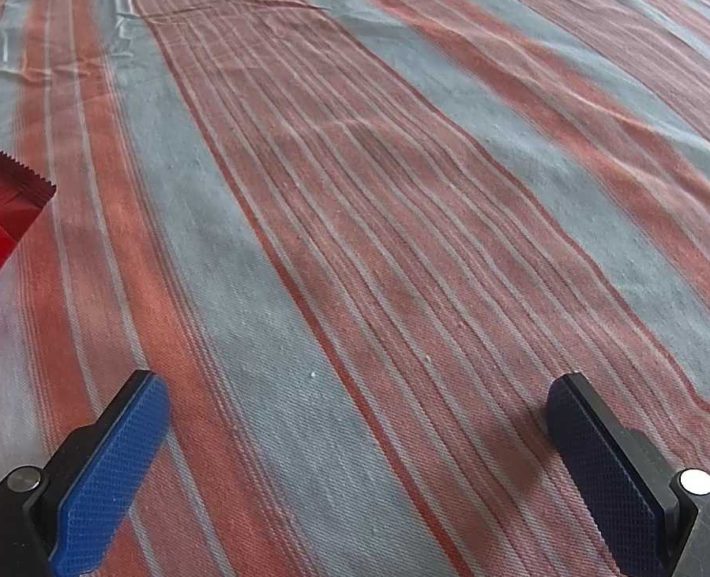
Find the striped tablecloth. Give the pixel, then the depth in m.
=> [437, 163], 0.158m
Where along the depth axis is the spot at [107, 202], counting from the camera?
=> about 0.152m
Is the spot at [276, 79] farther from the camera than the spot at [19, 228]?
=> yes
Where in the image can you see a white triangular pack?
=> not in this picture
